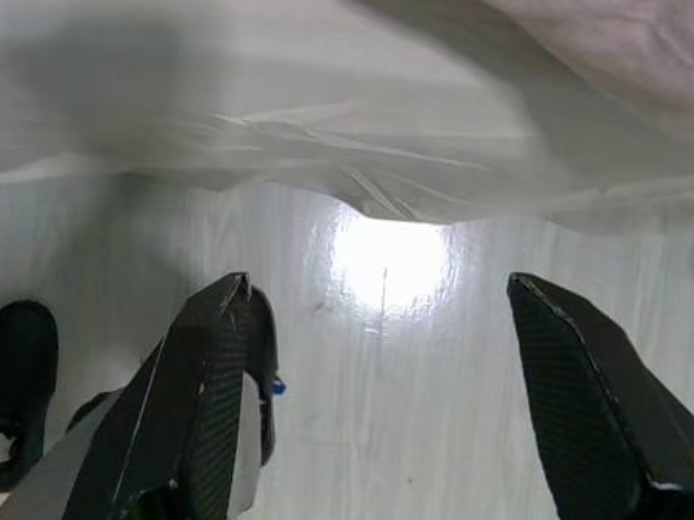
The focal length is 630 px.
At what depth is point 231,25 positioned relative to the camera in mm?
210

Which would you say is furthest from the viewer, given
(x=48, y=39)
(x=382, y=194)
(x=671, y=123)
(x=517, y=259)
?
(x=517, y=259)

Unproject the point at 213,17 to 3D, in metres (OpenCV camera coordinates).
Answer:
(-0.048, -0.086, 0.209)

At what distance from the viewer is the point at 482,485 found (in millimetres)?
721

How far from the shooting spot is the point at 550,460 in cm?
9.6

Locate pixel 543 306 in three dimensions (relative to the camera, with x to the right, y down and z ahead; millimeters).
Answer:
(31, 7, 98)

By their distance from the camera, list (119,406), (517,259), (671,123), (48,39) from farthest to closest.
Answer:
(517,259), (48,39), (671,123), (119,406)

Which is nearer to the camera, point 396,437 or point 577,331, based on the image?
point 577,331

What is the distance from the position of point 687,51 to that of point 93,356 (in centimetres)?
63.4

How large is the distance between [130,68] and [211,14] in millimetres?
41

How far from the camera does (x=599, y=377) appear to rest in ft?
0.270

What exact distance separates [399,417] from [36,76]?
1.882 feet

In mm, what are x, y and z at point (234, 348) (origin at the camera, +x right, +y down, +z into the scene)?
(-18, 14, 100)

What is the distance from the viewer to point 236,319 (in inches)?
4.04

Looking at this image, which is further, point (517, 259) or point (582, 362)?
point (517, 259)

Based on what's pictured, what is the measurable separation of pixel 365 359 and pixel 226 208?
0.230 m

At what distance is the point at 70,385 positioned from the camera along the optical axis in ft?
2.129

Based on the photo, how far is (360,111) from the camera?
0.243 meters

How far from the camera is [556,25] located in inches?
5.83

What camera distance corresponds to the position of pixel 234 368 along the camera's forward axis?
0.100 meters

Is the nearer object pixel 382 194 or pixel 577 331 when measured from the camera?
pixel 577 331

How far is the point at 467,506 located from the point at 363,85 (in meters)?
0.613

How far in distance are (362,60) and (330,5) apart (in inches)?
0.94
